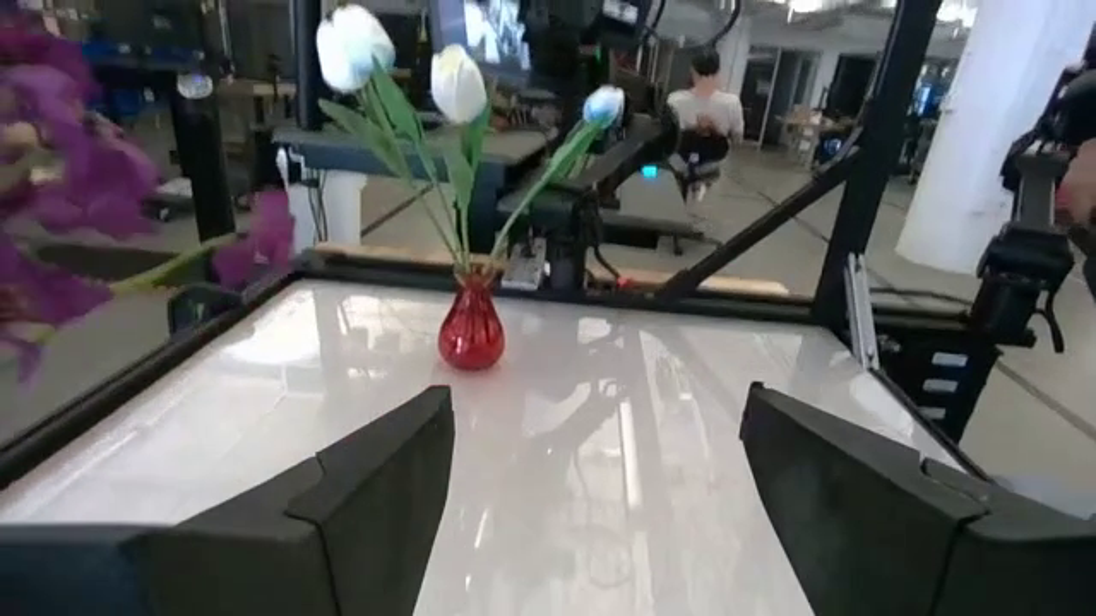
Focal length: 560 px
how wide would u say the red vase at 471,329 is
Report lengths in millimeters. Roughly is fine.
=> 55 mm
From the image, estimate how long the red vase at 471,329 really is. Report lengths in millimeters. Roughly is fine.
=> 96 mm
